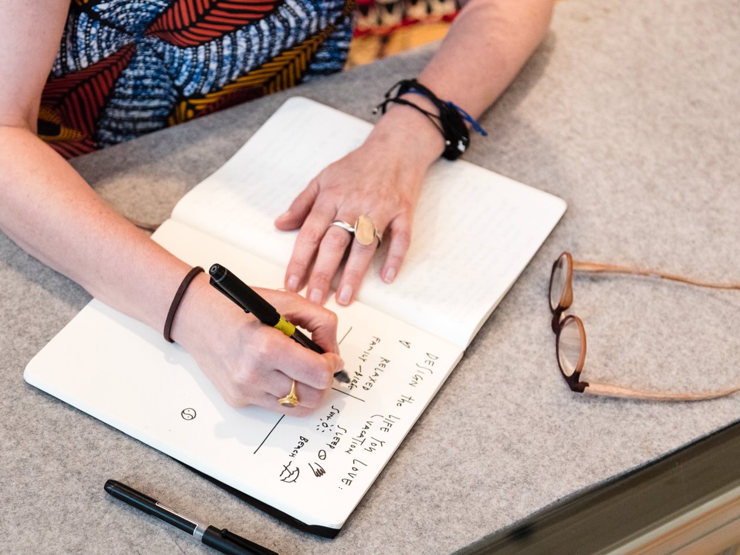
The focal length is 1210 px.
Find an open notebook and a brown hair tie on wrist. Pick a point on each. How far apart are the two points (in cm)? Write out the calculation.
Open notebook: at (369, 329), depth ≈ 85.0 cm
Brown hair tie on wrist: at (178, 302), depth ≈ 82.3 cm
Difference in the image plane ≈ 13.4 cm
Depth difference = 85.0 − 82.3 = 2.7 cm
Total distance = √(difference in the image plane² + depth difference²) = √(13.4² + 2.7²) = 13.7 cm
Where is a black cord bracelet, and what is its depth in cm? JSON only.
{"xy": [439, 120], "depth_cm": 98.0}
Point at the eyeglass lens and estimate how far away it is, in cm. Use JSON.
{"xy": [570, 345], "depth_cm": 84.4}
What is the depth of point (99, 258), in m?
0.855
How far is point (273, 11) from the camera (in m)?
1.018
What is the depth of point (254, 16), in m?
1.009
